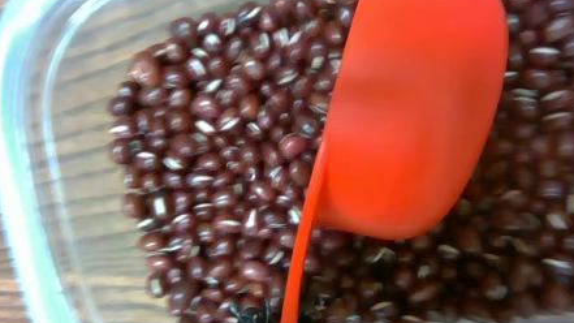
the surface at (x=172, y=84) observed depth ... 0.124 metres.
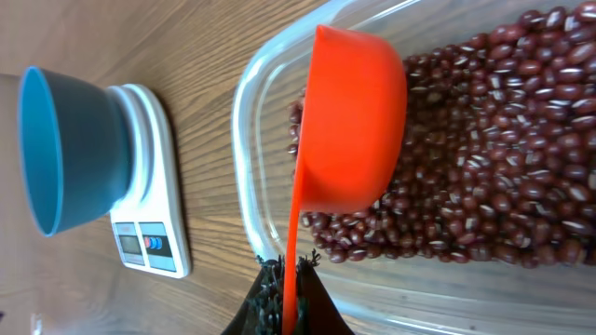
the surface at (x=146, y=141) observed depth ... 0.302 metres.
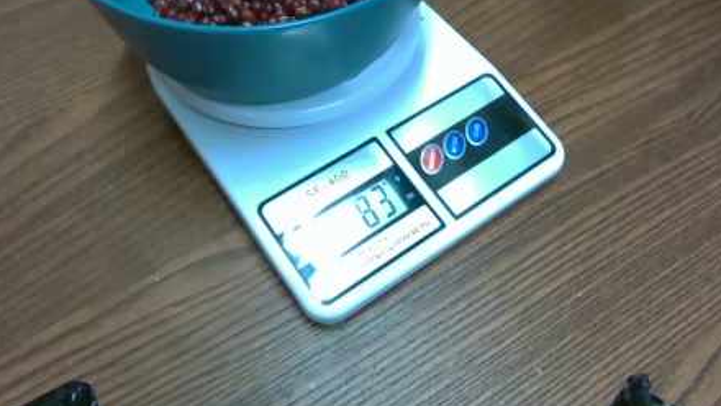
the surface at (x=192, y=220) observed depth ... 0.260 metres.
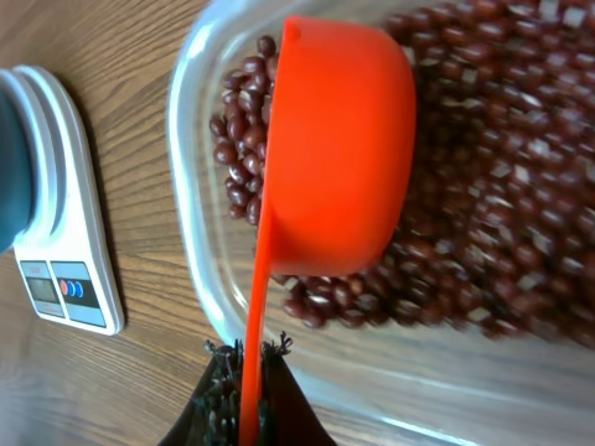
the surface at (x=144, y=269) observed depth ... 0.279 metres.
